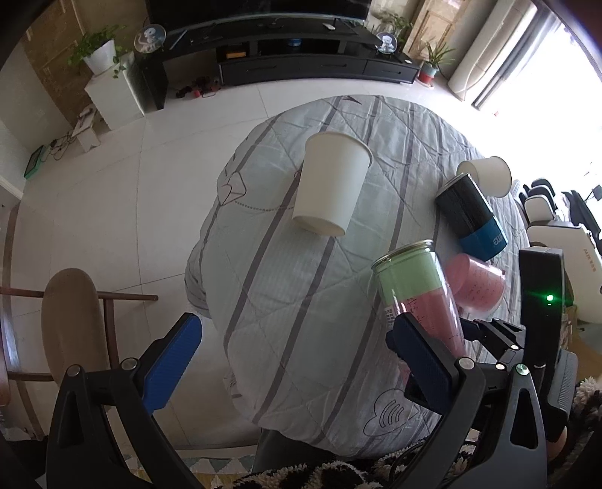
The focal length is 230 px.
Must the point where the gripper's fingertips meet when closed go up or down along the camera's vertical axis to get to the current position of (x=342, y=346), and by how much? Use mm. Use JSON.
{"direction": "down", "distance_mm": 63}

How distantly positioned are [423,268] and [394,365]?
11.3 cm

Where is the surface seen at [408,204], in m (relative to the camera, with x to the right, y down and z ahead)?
(0.144, -0.055, 0.269)

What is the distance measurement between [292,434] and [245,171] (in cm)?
30.3

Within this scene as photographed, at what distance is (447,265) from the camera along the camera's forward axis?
24.7 cm

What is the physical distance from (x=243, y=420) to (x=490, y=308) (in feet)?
3.14

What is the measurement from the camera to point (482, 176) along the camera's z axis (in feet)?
0.80

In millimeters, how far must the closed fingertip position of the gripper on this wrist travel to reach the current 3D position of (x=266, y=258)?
106

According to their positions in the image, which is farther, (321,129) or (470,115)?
(470,115)

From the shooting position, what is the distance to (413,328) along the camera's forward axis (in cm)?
9.0

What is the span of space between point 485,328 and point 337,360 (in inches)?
5.95

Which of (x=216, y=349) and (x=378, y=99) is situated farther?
(x=216, y=349)

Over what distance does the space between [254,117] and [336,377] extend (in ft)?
4.44

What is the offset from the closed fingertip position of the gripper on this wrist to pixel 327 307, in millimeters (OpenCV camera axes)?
(32, 24, 92)

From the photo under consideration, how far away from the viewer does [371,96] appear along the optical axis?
331 millimetres

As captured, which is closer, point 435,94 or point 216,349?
point 216,349

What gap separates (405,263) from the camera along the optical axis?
0.18 meters

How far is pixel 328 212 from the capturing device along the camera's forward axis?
196 mm

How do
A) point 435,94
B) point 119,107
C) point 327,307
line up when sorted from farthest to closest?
point 435,94 → point 119,107 → point 327,307

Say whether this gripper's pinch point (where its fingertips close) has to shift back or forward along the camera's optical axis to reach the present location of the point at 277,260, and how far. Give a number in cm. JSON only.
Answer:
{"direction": "forward", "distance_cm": 10.0}

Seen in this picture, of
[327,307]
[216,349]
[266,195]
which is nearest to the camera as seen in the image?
[327,307]

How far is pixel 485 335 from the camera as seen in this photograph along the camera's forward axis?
14.7 cm

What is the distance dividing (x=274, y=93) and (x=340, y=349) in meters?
1.53

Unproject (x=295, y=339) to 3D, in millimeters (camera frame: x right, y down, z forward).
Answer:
(0, 88, 210)

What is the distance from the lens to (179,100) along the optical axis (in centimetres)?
120.2

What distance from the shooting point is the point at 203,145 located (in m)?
1.11

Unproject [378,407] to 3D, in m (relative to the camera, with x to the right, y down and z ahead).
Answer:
(0.089, 0.172, 0.194)
